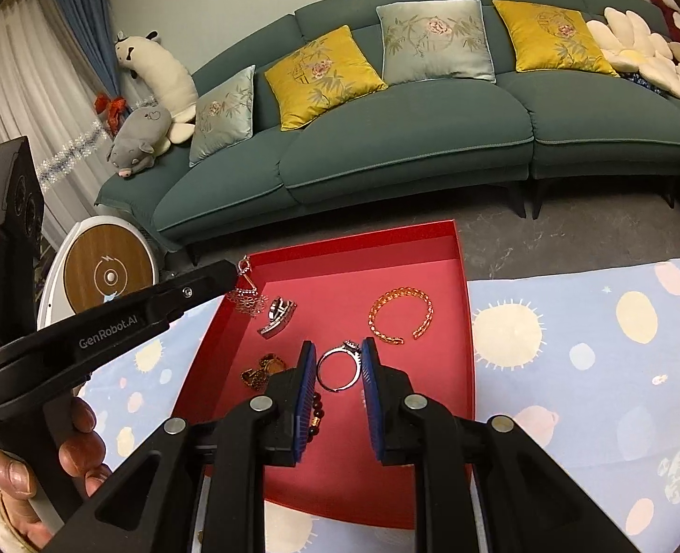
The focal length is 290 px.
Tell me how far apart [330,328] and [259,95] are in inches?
48.48

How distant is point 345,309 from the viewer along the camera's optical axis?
28.7 centimetres

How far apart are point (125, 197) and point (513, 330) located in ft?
4.651

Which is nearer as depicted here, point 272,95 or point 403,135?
point 403,135

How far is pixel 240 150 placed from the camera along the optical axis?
3.183 ft

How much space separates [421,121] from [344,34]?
26.20 inches

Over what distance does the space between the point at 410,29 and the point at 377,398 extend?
114.4cm

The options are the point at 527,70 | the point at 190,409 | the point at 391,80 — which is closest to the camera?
the point at 190,409

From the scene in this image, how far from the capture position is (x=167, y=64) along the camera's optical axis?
1145 millimetres

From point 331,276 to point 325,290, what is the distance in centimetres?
2.0

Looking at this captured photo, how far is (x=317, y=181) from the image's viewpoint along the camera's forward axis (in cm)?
75.9

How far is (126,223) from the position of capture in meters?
0.989

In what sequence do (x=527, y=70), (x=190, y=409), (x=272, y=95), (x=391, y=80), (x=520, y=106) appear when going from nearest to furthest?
(x=190, y=409), (x=520, y=106), (x=527, y=70), (x=391, y=80), (x=272, y=95)

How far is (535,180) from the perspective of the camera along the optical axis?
26.93 inches

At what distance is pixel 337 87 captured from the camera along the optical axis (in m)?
0.872

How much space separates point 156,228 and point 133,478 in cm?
131.1

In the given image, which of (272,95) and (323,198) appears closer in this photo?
(323,198)

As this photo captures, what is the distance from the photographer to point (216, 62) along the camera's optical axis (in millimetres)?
1136

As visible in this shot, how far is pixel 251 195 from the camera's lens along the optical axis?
33.20 inches

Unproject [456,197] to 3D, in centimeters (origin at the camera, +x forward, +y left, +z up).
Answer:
(95.4, -42.1, 28.3)

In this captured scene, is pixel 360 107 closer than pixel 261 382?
No

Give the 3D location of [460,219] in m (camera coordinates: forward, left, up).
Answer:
(0.877, -0.395, 0.187)

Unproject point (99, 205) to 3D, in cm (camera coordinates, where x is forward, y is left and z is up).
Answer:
(105.0, 121.6, 35.6)
